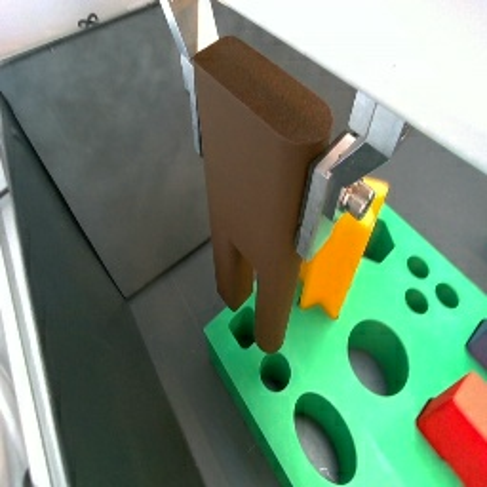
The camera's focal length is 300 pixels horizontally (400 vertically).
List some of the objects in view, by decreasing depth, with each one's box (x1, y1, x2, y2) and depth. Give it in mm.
1. yellow block: [301, 177, 388, 320], 257 mm
2. dark blue block: [466, 320, 487, 369], 252 mm
3. green board with holes: [205, 207, 487, 487], 243 mm
4. red block: [417, 373, 487, 487], 200 mm

